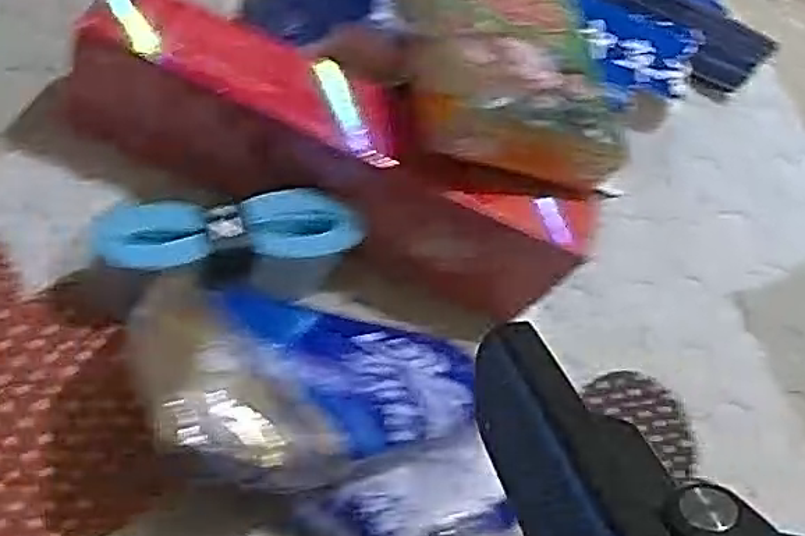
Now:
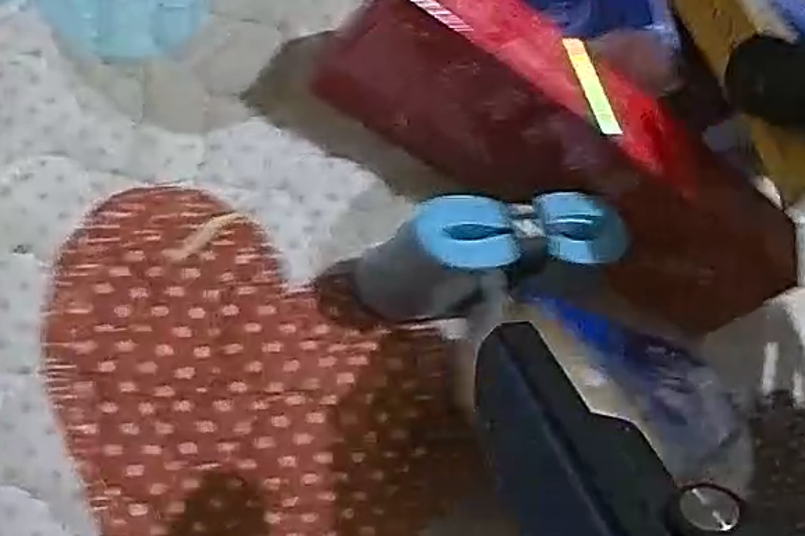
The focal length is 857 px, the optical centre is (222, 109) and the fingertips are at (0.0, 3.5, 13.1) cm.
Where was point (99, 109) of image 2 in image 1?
out of view
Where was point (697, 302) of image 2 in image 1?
[476, 287]
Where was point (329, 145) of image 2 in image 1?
[82, 168]
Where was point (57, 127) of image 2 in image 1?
out of view
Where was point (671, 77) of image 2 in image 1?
[396, 67]
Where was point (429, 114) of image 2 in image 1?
[173, 131]
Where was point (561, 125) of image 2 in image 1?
[256, 128]
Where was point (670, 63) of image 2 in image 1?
[390, 53]
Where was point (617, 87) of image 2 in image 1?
[356, 82]
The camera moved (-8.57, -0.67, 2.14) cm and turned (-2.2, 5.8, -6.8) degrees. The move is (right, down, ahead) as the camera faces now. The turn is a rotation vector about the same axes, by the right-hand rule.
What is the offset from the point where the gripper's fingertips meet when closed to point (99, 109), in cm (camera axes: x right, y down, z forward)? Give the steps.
Match in image 1: out of view, so can't triangulate
Depth ~ 18.2 cm
Right of the camera = (x - centre x) * depth / focal length = (99 - 222) * 18.2 / 857 = -2.6 cm
Down from the camera = (y - centre y) * depth / focal length = (109 - 109) * 18.2 / 857 = 0.0 cm
Offset = (right, down, depth) - fingertips = (-2.6, 0.0, 18.2) - (0.0, 3.5, 13.1) = (-2.6, -3.5, 5.1) cm
Between the fingers? no
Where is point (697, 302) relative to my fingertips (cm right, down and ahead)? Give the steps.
Match in image 1: (476, 287)
Lens distortion: too large to triangulate
Depth ~ 19.8 cm
Right of the camera ~ 12.6 cm
Down from the camera ~ 5.1 cm
Offset = (right, down, depth) - fingertips = (12.6, 5.1, 19.8) - (0.0, 3.5, 13.1) = (12.6, 1.6, 6.7) cm
Between the fingers? no
